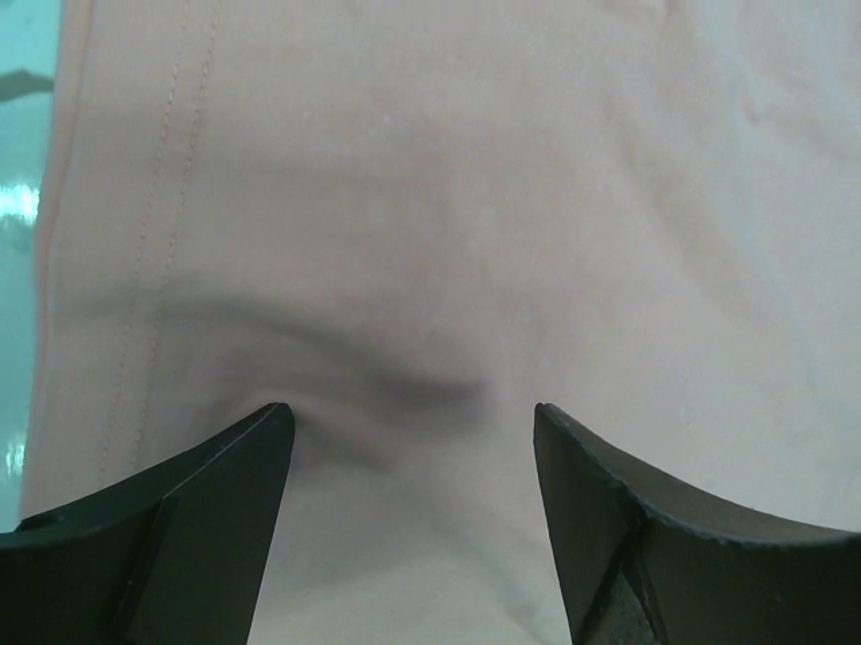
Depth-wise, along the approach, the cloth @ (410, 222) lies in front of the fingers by 43 millimeters.
